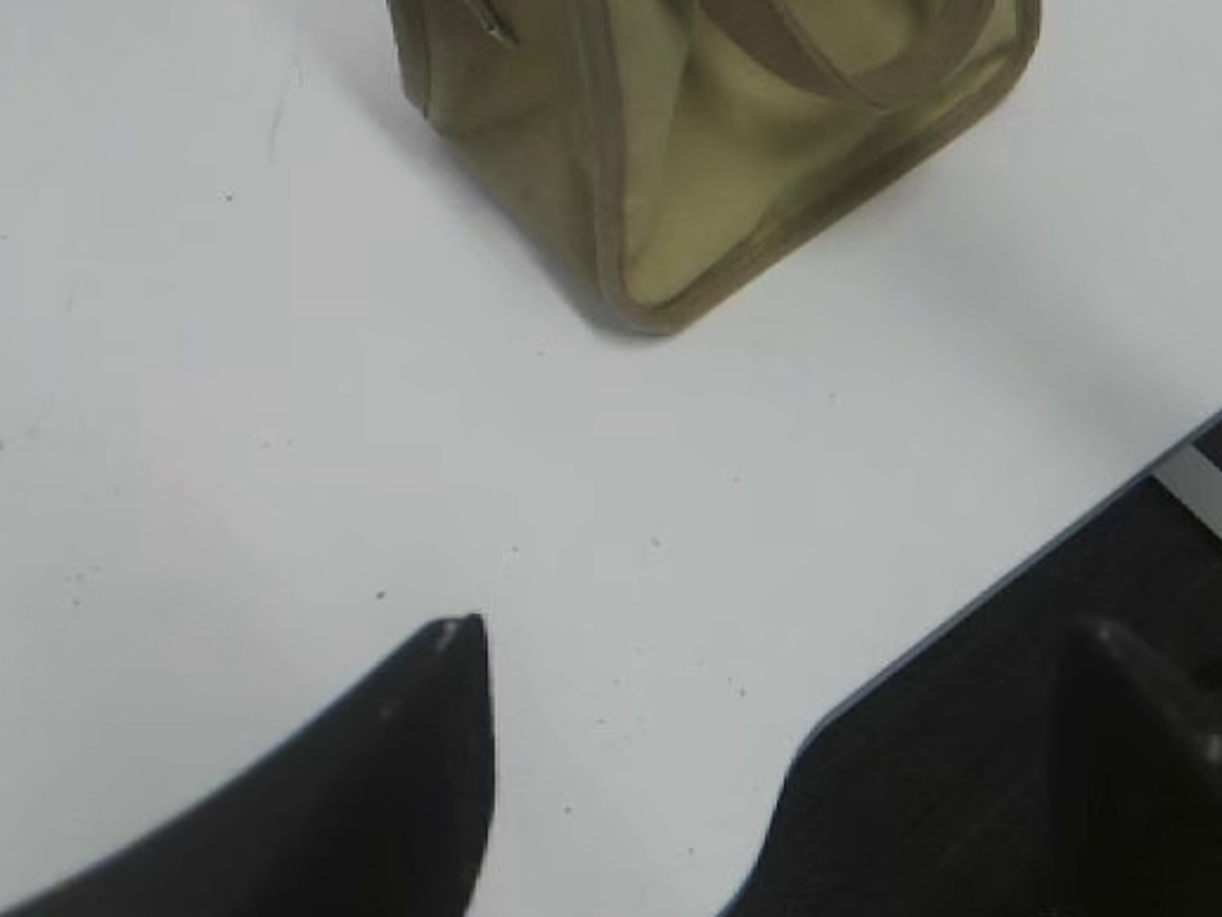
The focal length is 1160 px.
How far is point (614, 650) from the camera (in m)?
0.368
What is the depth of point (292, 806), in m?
0.082
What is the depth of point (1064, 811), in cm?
11.3
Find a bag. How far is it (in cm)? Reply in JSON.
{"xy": [680, 58], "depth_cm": 37.3}
